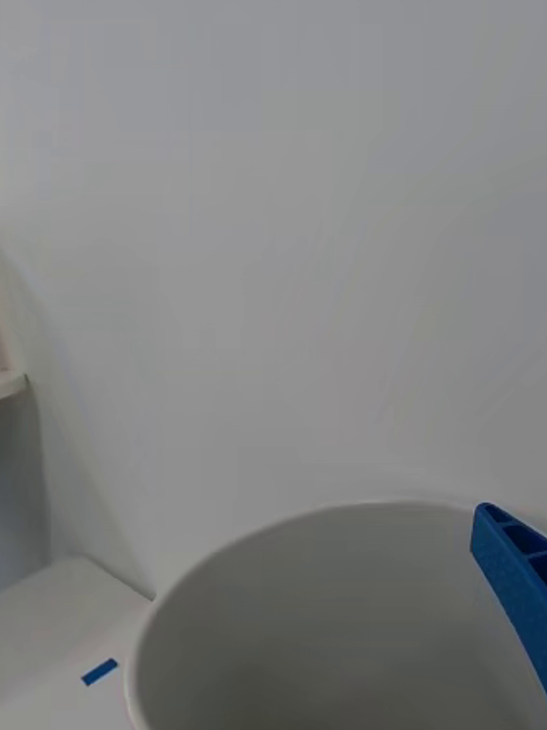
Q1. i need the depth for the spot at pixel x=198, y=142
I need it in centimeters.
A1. 45.1 cm.

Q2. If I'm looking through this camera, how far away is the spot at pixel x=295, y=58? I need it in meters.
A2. Approximately 0.368 m.

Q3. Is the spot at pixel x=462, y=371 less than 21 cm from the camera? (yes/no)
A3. no

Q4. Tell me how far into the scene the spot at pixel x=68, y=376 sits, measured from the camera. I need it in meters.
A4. Roughly 0.739 m.

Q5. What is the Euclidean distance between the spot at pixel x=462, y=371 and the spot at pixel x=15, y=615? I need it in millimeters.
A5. They're about 680 mm apart.

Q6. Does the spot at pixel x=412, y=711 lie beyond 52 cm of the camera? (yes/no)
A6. no

